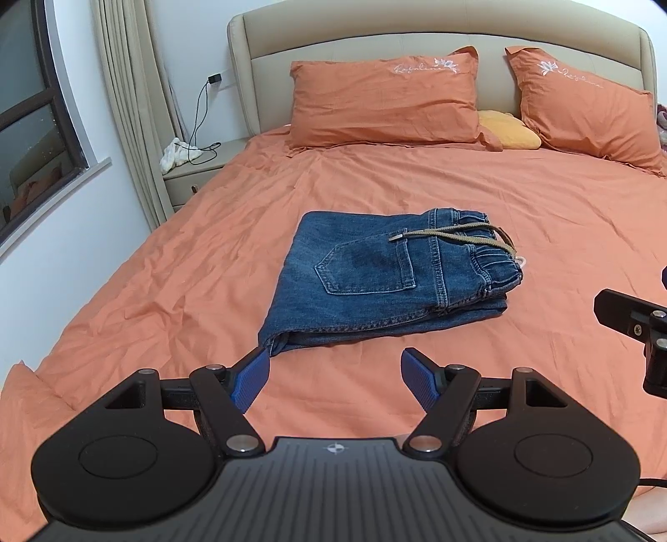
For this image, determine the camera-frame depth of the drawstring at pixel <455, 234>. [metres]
The distance from the camera to the drawstring at pixel <455, 234> comes out to 0.410 m.
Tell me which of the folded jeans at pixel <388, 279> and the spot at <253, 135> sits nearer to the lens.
In this photo, of the folded jeans at pixel <388, 279> and the spot at <253, 135>, the one closer to the camera is the folded jeans at pixel <388, 279>.
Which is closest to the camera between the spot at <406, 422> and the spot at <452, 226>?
Of the two, the spot at <406, 422> and the spot at <452, 226>, the one nearest the camera is the spot at <406, 422>.
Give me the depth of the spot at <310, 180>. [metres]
The camera sees the spot at <310, 180> at a depth of 0.765 m.
